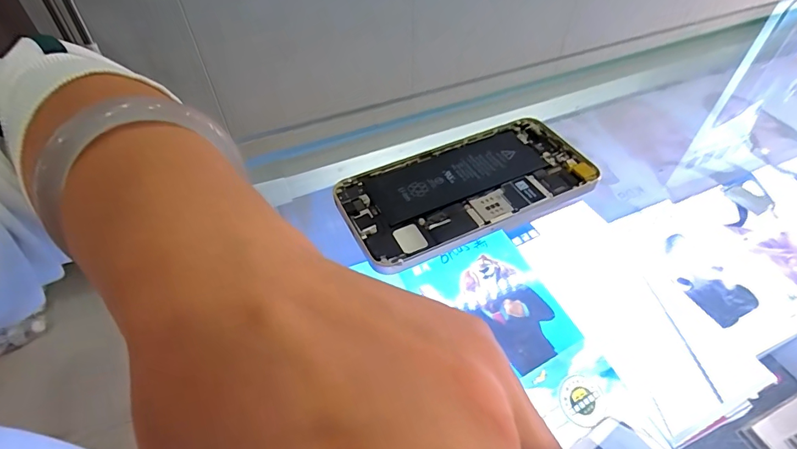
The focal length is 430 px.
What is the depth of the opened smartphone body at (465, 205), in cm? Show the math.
Edge pixels: (352, 234), (577, 150)
Real size ≈ 11.8 cm
Apparent size = sqrt((577 - 352)^2 + (234 - 150)^2) = 240 px
Distance from the camera = focal length * real size / apparent size = 430 * 11.8 / 240 = 21.1 cm
